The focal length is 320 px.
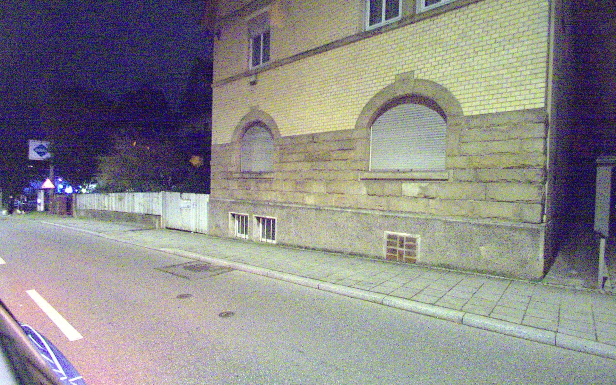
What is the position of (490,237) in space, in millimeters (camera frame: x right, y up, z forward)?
(3111, -751, 5332)

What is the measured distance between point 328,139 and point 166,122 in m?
38.4

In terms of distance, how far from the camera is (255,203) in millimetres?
9298

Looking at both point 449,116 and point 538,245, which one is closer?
point 538,245

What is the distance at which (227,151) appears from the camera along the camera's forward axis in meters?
10.4

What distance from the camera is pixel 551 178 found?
5.10 meters

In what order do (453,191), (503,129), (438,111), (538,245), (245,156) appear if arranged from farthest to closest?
(245,156) → (438,111) → (453,191) → (503,129) → (538,245)

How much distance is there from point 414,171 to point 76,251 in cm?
902

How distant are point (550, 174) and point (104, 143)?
32.3 meters

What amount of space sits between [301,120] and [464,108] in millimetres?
3878

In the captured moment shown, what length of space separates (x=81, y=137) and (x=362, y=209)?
97.7 feet

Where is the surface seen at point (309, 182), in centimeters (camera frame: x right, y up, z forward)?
(15, 22, 803)

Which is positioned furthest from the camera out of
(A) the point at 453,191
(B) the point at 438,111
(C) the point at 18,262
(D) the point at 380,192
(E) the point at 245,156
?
(E) the point at 245,156

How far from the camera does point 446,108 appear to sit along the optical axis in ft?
19.6

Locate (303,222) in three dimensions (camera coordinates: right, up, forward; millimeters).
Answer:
(16, -751, 8073)

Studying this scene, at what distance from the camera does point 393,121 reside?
681cm

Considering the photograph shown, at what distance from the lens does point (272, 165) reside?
365 inches

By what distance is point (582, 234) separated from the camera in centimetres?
909

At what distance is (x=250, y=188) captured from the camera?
9574mm

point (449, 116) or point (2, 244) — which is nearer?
point (449, 116)

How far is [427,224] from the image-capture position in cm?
603

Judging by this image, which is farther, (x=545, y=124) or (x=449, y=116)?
(x=449, y=116)

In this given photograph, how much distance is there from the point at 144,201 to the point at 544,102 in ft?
47.7
